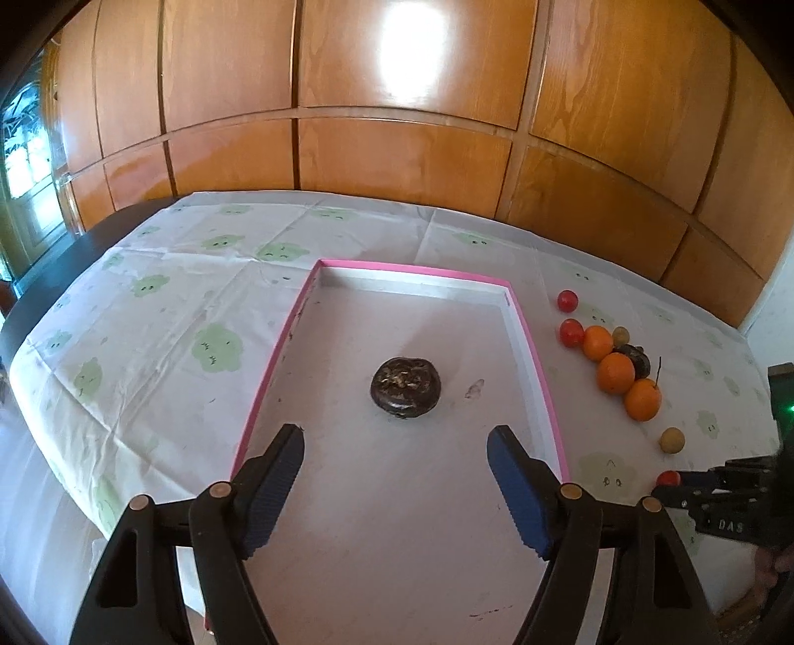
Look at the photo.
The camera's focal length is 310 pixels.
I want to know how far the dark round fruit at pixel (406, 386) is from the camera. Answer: 19.0 cm
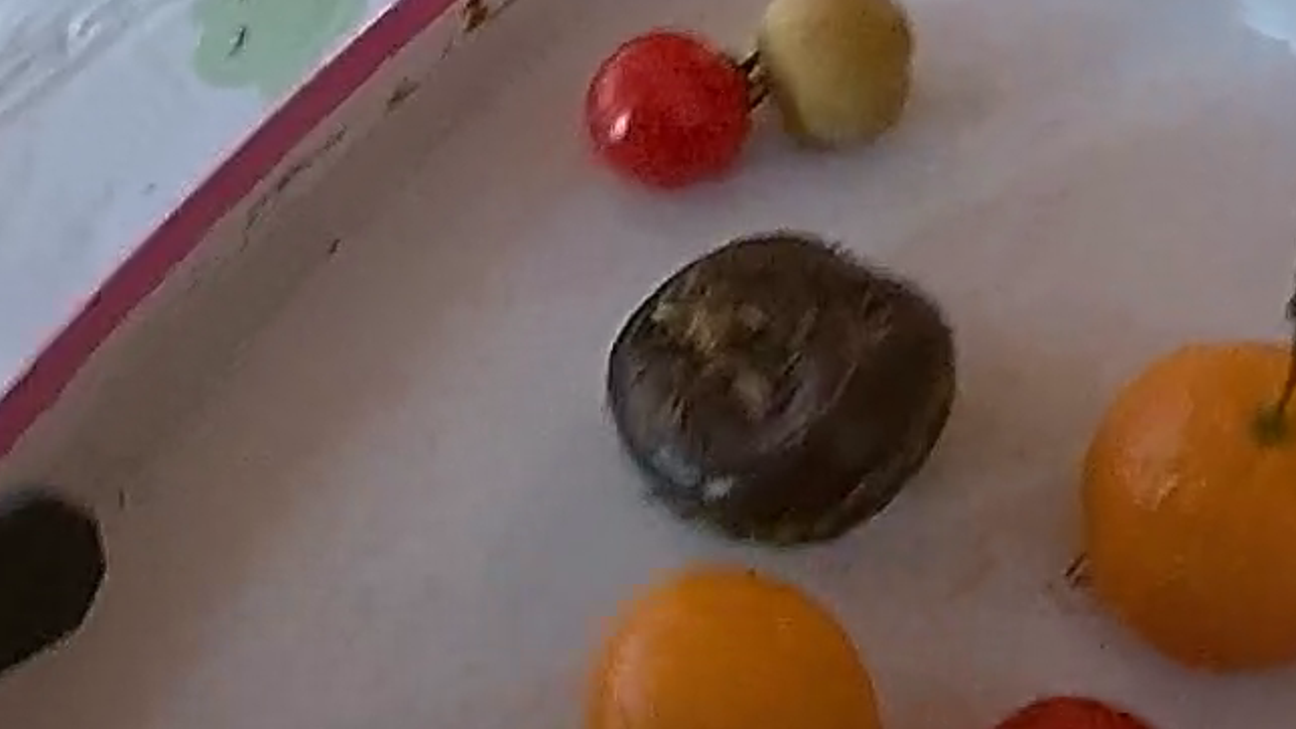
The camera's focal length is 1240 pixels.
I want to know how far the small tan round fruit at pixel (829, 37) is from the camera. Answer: 18.3 cm
